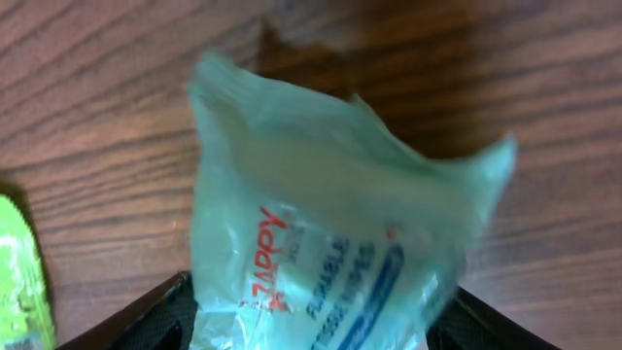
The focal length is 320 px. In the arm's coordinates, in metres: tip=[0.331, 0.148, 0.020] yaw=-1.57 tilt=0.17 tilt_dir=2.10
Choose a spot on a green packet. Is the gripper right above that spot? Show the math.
Green packet: pixel (26, 326)
Going straight down, the gripper lands at: (307, 289)
Gap right in the image ~ -0.157 m
Gap up in the image ~ -0.079 m
Image right, in the arm's axes = (cos(yaw), sin(yaw)) = (cos(-1.57), sin(-1.57)) = (0.001, -1.000)
Image up, in the arm's axes = (-sin(yaw), cos(yaw)) = (1.000, 0.001)
Move = gap right * image right + gap up * image up = -0.157 * (0.001, -1.000) + (-0.079) * (1.000, 0.001) = (-0.079, 0.157) m
Goal = tip + move = (0.331, 0.148) + (-0.079, 0.157) = (0.252, 0.305) m
Length of the move = sqrt((-0.079)**2 + 0.157**2) = 0.176 m
Lined up (within 0.02 m)? 0.176 >= 0.02, so no
